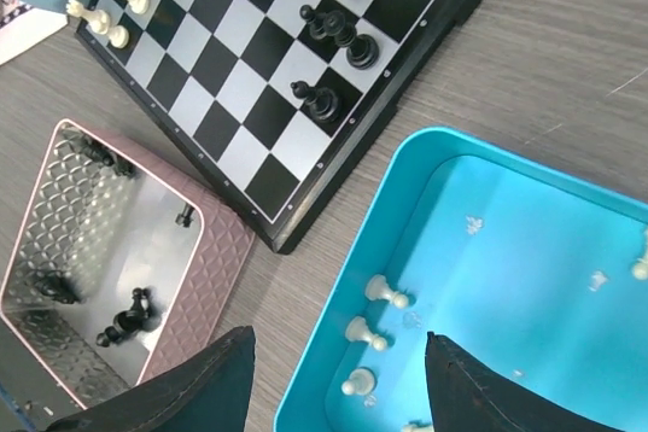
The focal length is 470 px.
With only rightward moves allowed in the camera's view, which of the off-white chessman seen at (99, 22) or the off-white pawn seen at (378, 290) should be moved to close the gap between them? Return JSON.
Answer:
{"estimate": "the off-white chessman"}
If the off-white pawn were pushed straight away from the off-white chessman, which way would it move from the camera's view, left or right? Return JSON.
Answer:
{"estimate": "right"}
